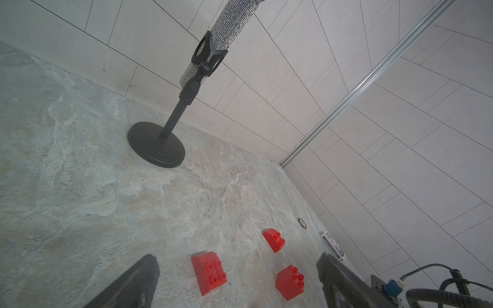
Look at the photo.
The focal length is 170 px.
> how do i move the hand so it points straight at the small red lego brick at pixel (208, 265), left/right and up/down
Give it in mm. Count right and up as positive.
[-41, -124]
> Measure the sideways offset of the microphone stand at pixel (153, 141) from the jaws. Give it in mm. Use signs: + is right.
-160
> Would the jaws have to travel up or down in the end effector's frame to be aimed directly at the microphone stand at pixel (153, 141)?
down
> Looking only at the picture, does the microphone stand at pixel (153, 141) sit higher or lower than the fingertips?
higher
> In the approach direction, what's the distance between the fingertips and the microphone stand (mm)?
234
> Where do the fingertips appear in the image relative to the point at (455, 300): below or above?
above
